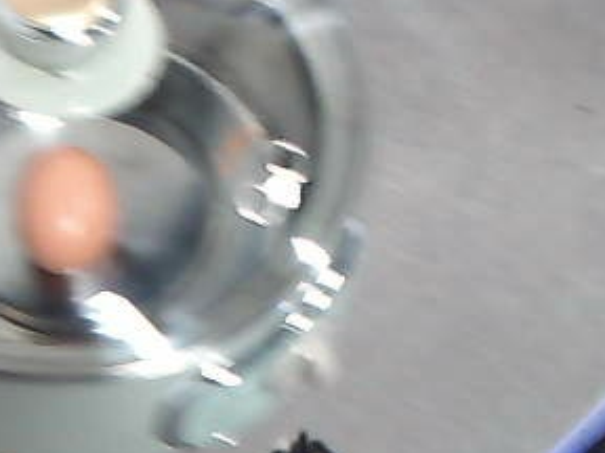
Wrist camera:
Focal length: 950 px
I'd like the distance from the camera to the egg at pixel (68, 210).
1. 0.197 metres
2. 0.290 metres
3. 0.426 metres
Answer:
3.
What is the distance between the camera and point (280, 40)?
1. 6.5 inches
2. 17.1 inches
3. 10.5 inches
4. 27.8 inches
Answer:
2.
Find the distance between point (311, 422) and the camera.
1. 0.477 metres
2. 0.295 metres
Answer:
1.
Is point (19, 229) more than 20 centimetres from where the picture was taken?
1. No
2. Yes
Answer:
2.
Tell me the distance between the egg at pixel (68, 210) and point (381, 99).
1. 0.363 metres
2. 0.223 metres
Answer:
2.
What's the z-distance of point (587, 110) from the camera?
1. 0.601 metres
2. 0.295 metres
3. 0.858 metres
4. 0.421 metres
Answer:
1.
